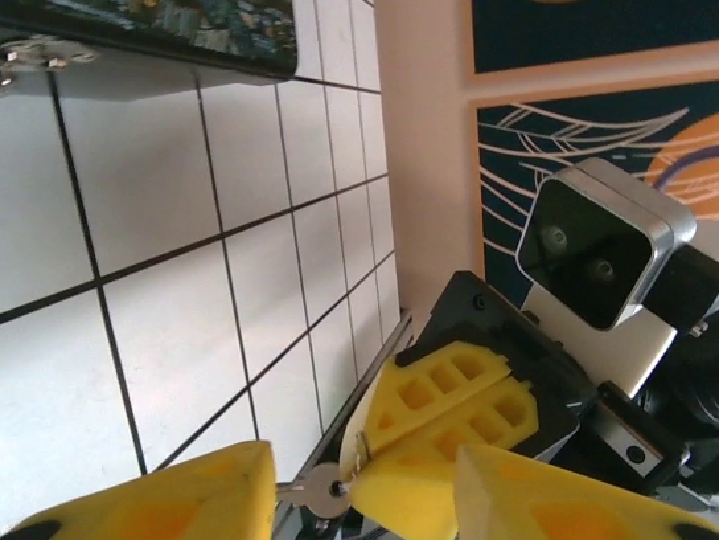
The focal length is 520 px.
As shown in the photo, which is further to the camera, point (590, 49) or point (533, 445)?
point (590, 49)

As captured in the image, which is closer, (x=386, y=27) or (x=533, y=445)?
(x=533, y=445)

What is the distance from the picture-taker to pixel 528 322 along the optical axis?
0.201 m

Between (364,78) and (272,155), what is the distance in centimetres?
25.5

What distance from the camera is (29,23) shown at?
0.104 m

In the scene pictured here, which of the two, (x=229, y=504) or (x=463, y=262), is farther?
(x=463, y=262)

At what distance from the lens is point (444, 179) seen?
71.0cm

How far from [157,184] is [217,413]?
0.446ft

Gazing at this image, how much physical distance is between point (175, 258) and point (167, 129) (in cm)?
6.7

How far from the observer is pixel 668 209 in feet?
0.500

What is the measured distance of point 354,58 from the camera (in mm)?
560

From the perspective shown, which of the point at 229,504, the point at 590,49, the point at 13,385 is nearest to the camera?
the point at 229,504

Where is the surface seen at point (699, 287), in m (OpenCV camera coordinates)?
(0.098, 0.005, 0.150)

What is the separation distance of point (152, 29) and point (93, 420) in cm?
16.3

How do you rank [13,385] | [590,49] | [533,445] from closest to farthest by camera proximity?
[533,445] → [13,385] → [590,49]

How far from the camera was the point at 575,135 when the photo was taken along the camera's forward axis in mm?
660

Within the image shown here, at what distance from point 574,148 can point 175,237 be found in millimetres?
555

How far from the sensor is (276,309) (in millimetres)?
380

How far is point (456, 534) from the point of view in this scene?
153mm

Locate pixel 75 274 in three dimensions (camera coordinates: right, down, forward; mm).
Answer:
(-117, 2, 214)

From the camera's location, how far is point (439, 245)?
0.735 metres

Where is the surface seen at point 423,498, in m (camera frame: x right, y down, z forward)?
(0.018, 0.064, 0.145)

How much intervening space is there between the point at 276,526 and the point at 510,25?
0.611 metres
